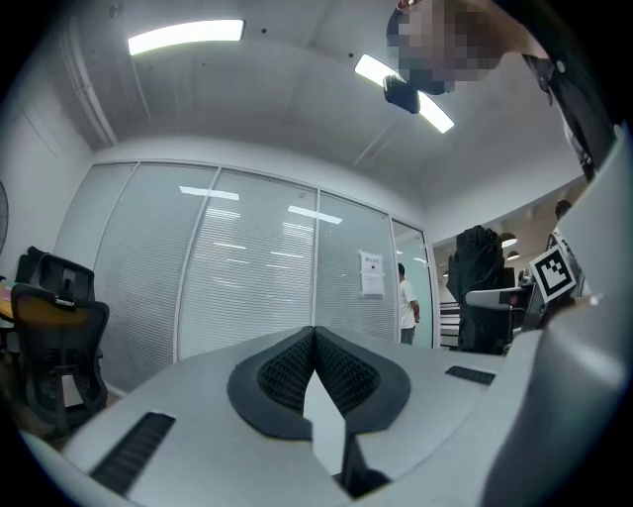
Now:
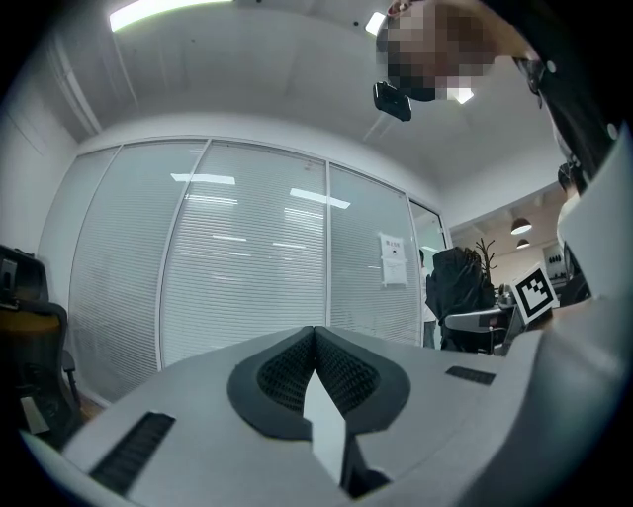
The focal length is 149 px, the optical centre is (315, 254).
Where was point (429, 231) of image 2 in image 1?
[412, 247]
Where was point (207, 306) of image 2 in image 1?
[217, 306]
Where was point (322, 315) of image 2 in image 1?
[308, 320]
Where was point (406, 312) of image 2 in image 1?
[382, 319]
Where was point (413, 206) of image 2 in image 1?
[396, 225]
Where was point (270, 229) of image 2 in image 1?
[269, 248]
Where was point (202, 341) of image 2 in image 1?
[212, 334]
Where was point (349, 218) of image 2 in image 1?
[335, 237]
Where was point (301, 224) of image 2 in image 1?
[293, 244]
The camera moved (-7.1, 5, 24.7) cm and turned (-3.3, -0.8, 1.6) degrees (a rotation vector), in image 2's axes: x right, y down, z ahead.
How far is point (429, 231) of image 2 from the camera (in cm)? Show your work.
Same point in image 1: (412, 247)
Lens distortion: too large to triangulate
Depth by eye ≈ 159.9 cm
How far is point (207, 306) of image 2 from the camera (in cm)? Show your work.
Same point in image 1: (217, 306)
Lens distortion: too large to triangulate
Depth by eye ≈ 67.7 cm
